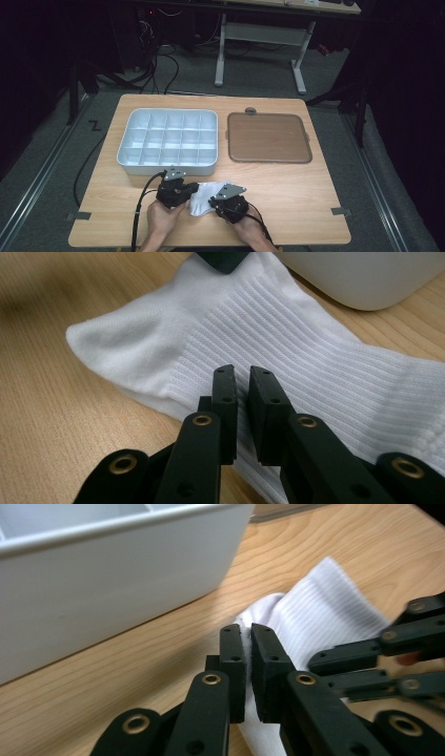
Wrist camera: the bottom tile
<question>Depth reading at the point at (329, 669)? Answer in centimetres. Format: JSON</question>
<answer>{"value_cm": 19}</answer>
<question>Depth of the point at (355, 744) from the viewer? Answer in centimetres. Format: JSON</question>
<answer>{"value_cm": 5}</answer>
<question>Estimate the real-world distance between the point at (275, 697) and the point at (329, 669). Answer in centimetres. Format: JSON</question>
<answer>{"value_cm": 13}</answer>
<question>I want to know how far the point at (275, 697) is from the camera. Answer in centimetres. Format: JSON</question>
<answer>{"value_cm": 8}</answer>
